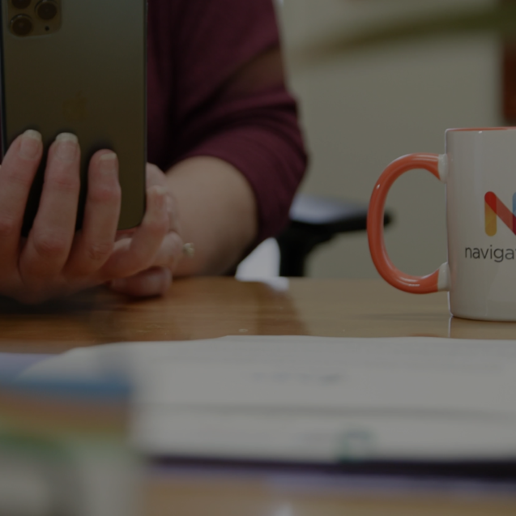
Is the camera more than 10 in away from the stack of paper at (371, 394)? Yep
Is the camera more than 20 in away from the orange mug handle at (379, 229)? Yep
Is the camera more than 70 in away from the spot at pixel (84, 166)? Nope
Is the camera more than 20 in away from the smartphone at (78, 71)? Yep
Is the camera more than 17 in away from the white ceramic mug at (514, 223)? Yep
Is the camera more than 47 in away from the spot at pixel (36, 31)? Nope
